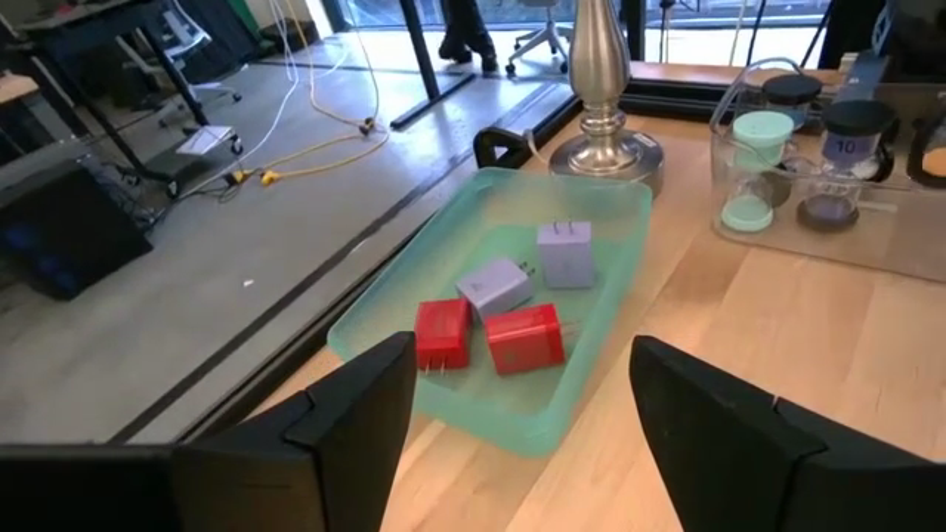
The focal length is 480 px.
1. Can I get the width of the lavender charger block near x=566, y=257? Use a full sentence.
The lavender charger block near x=566, y=257 has a width of 4.4 cm.
